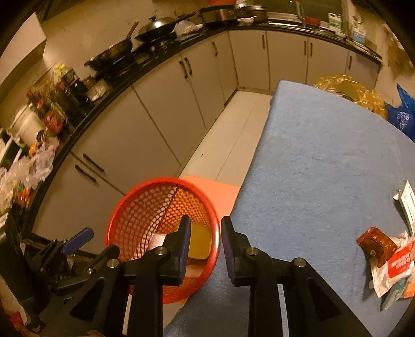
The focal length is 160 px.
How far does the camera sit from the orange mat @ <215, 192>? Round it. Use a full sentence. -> The estimated depth of the orange mat @ <215, 192> from the camera is 43 centimetres.
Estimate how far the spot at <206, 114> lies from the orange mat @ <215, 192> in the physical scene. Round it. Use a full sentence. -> The vector from the orange mat @ <215, 192> to the spot at <206, 114> has a length of 95 centimetres.
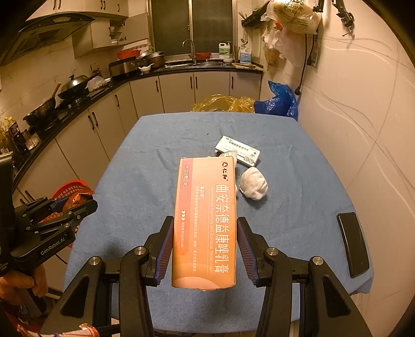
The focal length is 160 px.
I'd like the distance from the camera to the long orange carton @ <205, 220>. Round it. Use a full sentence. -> The z-distance from the camera to the long orange carton @ <205, 220> is 11 centimetres.
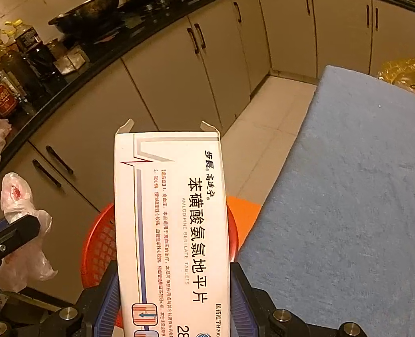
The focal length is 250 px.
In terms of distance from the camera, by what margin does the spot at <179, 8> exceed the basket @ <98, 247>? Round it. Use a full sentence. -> Seen from the camera, the spot at <179, 8> lies further off than the basket @ <98, 247> by about 55 centimetres.
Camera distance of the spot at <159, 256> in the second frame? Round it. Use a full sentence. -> The spot at <159, 256> in the second frame is at a depth of 7 centimetres.
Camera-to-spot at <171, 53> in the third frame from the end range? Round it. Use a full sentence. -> The spot at <171, 53> in the third frame from the end appears at a camera distance of 65 centimetres.
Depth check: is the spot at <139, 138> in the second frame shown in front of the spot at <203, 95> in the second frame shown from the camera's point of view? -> Yes.
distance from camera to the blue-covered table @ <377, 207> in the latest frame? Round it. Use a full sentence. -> The blue-covered table @ <377, 207> in the latest frame has a depth from the camera of 25 centimetres.
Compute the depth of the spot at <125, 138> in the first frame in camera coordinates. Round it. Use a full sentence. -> Seen from the camera, the spot at <125, 138> in the first frame lies at a depth of 66 centimetres.
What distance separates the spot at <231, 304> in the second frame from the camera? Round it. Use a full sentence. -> The image puts the spot at <231, 304> in the second frame at a depth of 19 centimetres.
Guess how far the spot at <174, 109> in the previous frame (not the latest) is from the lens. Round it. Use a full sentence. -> The camera is separated from the spot at <174, 109> in the previous frame (not the latest) by 167 centimetres.
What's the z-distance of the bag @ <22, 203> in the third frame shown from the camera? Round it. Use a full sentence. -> From the look of it, the bag @ <22, 203> in the third frame shown is 15 centimetres from the camera.
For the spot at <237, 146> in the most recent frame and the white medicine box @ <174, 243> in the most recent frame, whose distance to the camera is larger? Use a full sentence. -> For the spot at <237, 146> in the most recent frame versus the white medicine box @ <174, 243> in the most recent frame, the deeper object is the spot at <237, 146> in the most recent frame.
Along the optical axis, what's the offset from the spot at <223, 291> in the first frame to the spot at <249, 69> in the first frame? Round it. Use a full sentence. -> Relative to the camera, the spot at <249, 69> in the first frame is deeper than the spot at <223, 291> in the first frame by 110 centimetres.
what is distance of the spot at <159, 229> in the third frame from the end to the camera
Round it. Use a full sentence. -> The distance between the lens and the spot at <159, 229> in the third frame from the end is 35 centimetres.
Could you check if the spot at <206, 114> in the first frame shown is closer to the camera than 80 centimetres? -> No.
